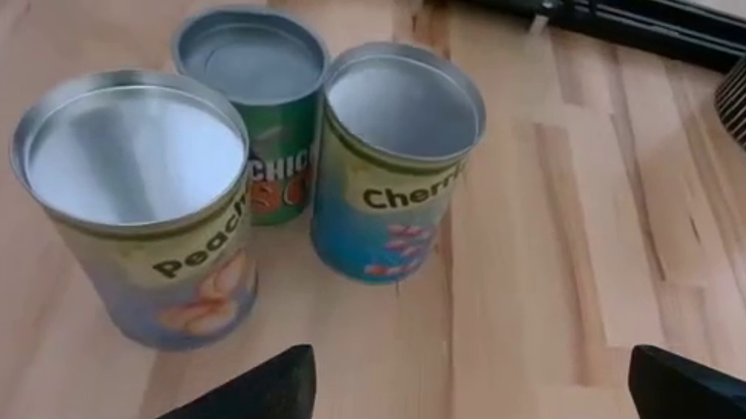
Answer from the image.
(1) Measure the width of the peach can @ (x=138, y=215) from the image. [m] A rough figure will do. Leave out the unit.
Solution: 0.07
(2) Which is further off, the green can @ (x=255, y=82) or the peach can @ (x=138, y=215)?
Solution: green can
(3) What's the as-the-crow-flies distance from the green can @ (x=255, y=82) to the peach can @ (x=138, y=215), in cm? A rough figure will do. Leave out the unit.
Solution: 9
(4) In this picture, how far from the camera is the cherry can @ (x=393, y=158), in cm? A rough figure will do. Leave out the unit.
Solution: 19
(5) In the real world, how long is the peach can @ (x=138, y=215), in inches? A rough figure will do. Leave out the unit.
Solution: 5
